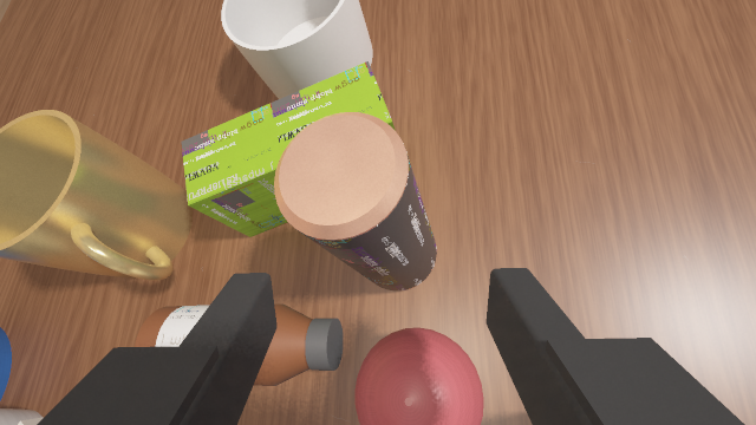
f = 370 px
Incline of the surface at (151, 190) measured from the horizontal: 88 degrees
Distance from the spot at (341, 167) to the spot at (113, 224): 19.1 cm
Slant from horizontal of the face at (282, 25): 88 degrees
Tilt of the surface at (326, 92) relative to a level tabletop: 0 degrees
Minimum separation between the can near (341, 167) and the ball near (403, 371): 2.6 cm
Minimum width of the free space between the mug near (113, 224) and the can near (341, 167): 12.5 cm
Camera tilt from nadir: 24 degrees
